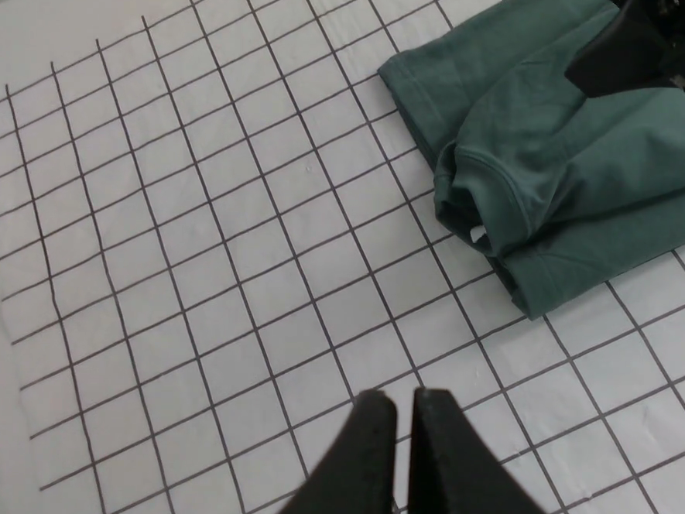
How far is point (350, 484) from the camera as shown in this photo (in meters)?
0.084

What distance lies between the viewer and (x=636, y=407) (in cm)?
42.1

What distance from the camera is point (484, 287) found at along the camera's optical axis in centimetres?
47.6

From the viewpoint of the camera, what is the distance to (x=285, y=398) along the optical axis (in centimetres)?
48.6

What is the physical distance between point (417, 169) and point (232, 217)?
0.149m

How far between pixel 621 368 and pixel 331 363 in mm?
192

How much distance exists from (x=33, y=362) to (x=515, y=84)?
416mm

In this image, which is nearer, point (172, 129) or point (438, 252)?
point (438, 252)

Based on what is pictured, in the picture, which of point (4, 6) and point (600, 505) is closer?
point (600, 505)

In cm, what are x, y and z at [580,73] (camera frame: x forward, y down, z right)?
(32.5, -8.7, 11.2)

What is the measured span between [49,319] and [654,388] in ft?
1.458

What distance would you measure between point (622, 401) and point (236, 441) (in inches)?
10.08

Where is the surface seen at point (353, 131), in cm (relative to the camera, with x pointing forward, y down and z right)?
(55.4, -10.0, 0.9)

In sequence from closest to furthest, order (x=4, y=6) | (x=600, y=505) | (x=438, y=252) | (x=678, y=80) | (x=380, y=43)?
(x=678, y=80)
(x=600, y=505)
(x=438, y=252)
(x=380, y=43)
(x=4, y=6)

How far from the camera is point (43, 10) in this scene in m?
0.700

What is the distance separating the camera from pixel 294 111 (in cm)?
57.7

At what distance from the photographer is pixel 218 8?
64.2cm

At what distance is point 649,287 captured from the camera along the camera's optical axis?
44.6 cm

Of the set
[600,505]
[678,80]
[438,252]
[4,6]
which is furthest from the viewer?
[4,6]

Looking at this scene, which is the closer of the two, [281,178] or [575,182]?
[575,182]

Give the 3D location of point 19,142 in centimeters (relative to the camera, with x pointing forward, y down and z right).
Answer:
(64.2, -10.2, -28.4)

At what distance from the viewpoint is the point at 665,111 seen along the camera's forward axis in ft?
1.480

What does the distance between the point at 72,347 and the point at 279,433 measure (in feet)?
0.600
